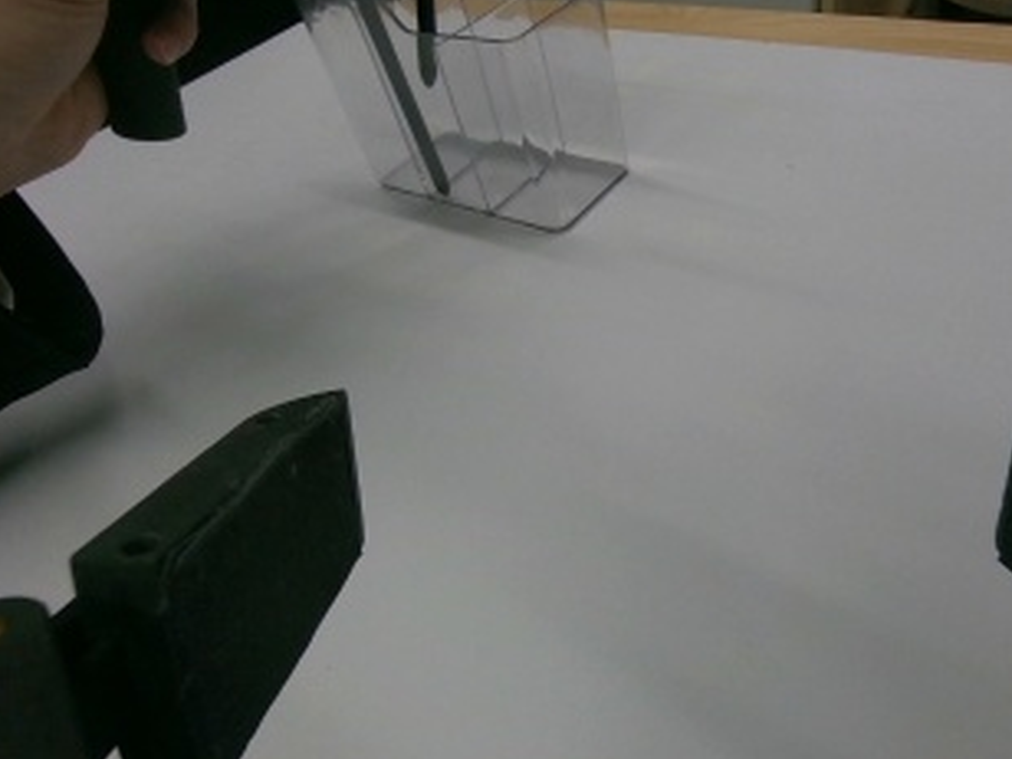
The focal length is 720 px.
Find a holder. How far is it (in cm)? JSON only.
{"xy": [484, 106], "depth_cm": 28.4}
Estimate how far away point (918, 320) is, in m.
0.246
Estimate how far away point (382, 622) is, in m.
0.200
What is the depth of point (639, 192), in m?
0.330
